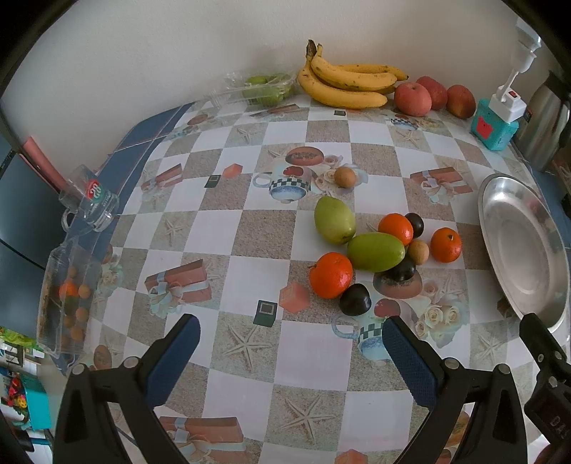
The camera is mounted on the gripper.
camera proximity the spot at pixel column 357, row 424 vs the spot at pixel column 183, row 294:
spot at pixel column 357, row 424
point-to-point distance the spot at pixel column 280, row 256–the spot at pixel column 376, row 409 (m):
0.177
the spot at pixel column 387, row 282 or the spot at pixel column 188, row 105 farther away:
spot at pixel column 188, row 105
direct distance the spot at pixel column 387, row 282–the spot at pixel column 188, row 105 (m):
0.603
